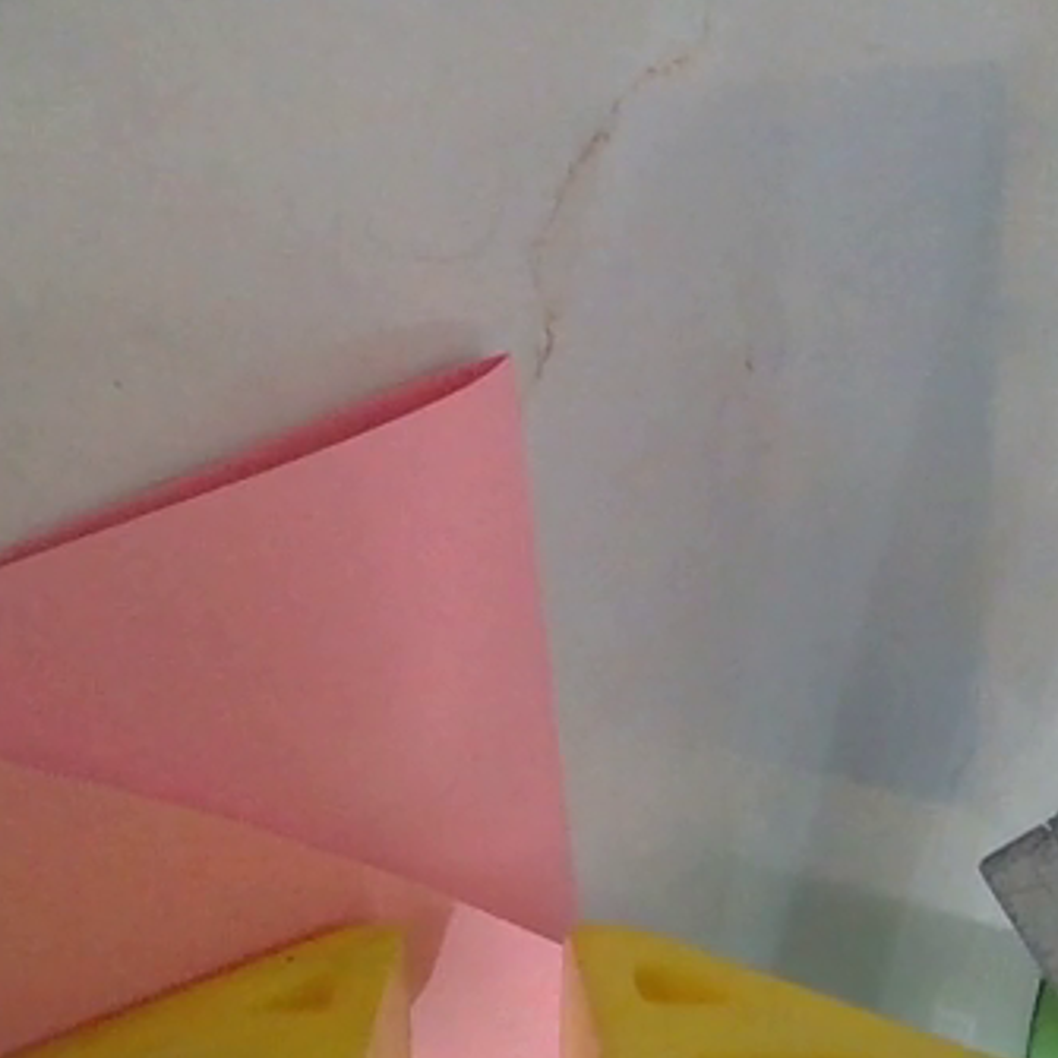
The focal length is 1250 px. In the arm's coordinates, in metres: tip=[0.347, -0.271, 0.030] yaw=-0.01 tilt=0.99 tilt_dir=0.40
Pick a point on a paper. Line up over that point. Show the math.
Paper: pixel (292, 645)
Spot straight below the gripper: (352, 945)
Error right in the image ≈ -0.006 m
Error up in the image ≈ 0.026 m
Image right, in the arm's axes = (cos(yaw), sin(yaw)) = (cos(-0.01), sin(-0.01)) = (1.000, -0.010)
Image up, in the arm's axes = (-sin(yaw), cos(yaw)) = (0.010, 1.000)
Move = error right · image right + error up · image up = -0.006 · (1.000, -0.010) + 0.026 · (0.010, 1.000) = (-0.006, 0.026) m
Target = tip + move = (0.347, -0.271) + (-0.006, 0.026) = (0.341, -0.245) m
Length of the move = √((-0.006)² + 0.026²) = 0.027 m
Lined up before the move (within 0.02 m)? 0.027 ≥ 0.02, so no
